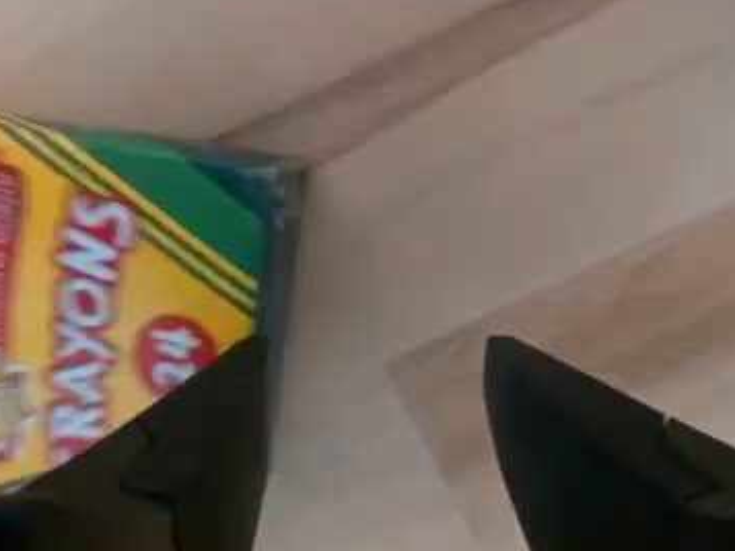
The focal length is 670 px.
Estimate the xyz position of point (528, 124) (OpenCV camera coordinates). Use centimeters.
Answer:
(3.1, -3.0, 13.3)

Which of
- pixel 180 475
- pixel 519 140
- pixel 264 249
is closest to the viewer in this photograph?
pixel 180 475

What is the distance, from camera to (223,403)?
0.258 feet

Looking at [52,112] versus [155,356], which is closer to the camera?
[155,356]

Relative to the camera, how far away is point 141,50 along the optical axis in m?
0.14

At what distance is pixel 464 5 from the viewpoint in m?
0.13

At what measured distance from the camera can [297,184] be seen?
0.426 ft

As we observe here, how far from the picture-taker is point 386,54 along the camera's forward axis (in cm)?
13.3

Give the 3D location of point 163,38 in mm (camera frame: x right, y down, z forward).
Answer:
(-43, -50, 136)

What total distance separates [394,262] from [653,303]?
0.05 m

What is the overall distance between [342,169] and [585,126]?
4.9 centimetres

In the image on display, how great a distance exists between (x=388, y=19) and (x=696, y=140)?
64 millimetres

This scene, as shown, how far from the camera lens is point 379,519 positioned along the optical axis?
0.15 meters

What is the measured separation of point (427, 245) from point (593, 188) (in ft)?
0.11

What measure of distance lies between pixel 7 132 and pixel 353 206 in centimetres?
6.7

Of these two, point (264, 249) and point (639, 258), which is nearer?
point (264, 249)

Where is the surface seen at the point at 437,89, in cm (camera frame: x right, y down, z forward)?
(1.4, -3.7, 13.3)

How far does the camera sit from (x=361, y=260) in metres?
0.14

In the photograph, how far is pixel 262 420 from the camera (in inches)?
3.66

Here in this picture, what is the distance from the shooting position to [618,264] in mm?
136

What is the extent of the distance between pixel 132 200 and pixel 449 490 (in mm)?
90

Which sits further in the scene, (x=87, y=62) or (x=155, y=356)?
(x=87, y=62)

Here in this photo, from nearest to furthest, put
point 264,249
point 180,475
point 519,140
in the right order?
point 180,475, point 264,249, point 519,140
